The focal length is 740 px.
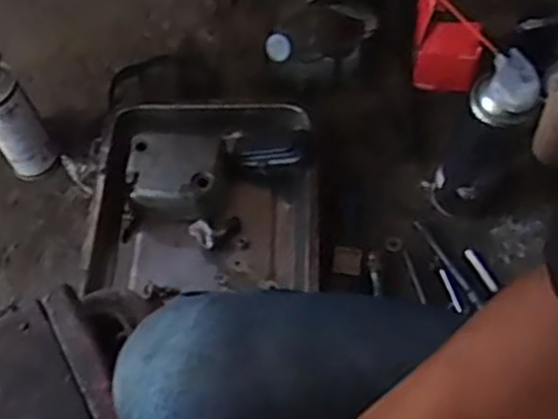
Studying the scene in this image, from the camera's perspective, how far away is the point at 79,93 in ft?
3.172

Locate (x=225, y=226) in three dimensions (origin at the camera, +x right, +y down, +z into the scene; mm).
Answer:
(-62, 20, 849)

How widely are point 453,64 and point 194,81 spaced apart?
0.348 m

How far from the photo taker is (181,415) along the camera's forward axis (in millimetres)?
378

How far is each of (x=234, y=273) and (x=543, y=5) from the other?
59.6 centimetres

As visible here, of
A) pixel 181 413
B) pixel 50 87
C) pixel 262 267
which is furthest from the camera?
pixel 50 87

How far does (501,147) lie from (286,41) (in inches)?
11.69

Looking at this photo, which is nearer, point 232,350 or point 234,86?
point 232,350

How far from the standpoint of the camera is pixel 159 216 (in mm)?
868

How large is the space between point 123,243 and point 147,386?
0.498 m

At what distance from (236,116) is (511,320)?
59.7 centimetres

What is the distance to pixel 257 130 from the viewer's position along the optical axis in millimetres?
933

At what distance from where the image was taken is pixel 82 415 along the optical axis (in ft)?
1.601

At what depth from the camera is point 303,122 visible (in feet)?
3.002

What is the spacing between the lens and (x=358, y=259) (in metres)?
0.850

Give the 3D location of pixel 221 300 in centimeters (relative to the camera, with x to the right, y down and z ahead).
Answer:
(-3.3, 5.2, 41.9)

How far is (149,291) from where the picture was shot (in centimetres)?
82.1

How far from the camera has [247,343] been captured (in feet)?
1.325

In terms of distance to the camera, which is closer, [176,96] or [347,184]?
[347,184]

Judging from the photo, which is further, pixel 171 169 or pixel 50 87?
pixel 50 87

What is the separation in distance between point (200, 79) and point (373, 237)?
34.6cm

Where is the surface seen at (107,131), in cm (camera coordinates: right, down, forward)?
(-21.4, -9.8, 90.9)

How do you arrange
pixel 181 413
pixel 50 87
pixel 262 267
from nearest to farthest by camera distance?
1. pixel 181 413
2. pixel 262 267
3. pixel 50 87
